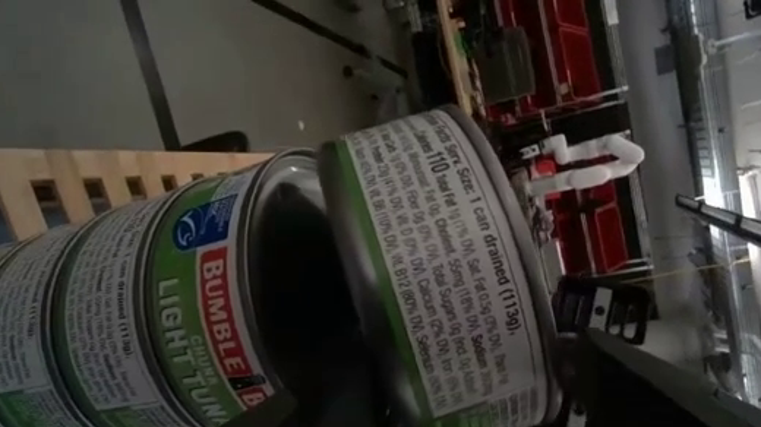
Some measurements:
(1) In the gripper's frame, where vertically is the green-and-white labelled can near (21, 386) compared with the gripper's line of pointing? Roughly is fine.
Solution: Shift 17 millimeters down to line up.
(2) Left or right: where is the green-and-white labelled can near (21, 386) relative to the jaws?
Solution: I'm going with left.
